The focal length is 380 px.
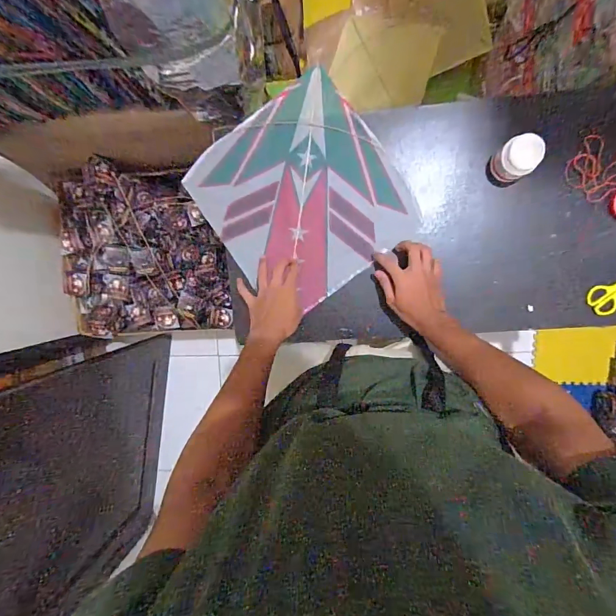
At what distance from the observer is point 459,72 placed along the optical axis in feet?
3.883

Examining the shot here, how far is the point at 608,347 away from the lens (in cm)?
130.3

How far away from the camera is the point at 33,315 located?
1142mm

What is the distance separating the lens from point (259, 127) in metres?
0.694

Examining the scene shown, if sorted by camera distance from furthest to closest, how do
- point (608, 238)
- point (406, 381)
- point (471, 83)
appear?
point (471, 83)
point (608, 238)
point (406, 381)

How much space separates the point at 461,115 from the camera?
672 mm

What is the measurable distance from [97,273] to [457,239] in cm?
92.4

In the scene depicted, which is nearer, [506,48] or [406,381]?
[406,381]

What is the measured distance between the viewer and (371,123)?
677 millimetres

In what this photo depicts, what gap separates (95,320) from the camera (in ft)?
3.576

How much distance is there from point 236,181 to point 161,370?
1.042 meters

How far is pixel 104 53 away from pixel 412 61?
43.61 inches

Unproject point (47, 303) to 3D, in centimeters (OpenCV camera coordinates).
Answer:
(-76.7, -1.3, 116.9)

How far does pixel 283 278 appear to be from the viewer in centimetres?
65.9

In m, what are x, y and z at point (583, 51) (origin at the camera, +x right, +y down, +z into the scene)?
(0.522, -0.484, 0.701)

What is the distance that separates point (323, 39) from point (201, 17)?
1011 mm

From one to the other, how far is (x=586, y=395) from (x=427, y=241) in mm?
1146

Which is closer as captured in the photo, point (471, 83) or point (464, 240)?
point (464, 240)

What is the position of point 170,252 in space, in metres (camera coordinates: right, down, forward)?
(-0.357, -0.145, 1.021)

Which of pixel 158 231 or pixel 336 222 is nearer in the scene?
pixel 336 222

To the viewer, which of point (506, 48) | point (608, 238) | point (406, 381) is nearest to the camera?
point (406, 381)

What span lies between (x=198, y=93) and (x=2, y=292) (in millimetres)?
774

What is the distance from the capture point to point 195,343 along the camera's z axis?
5.134ft
